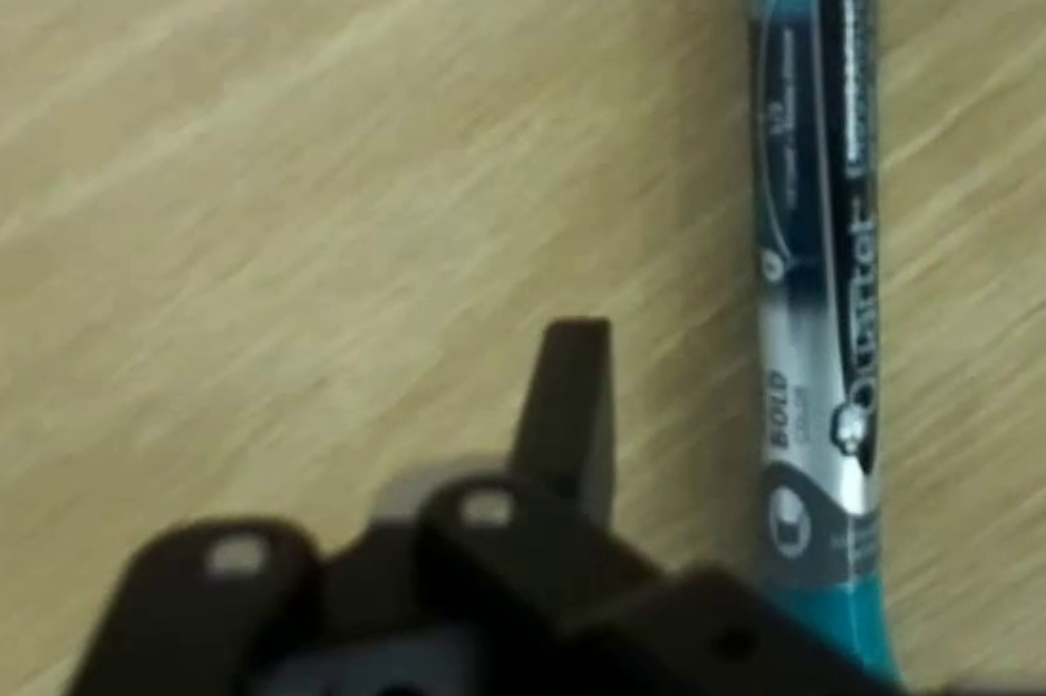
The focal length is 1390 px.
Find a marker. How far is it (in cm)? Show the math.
Pixel: (809, 16)
Edges: (758, 253), (876, 250)
Size in the image = √((876 - 758)² + (253 - 250)²) = 118 px
Real size ≈ 1.4 cm
Depth = focal length × real size / size in the image = 1390 × 1.4 / 118 = 16.5 cm
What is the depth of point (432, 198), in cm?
17.7
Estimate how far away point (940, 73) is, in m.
0.18
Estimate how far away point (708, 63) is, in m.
0.17
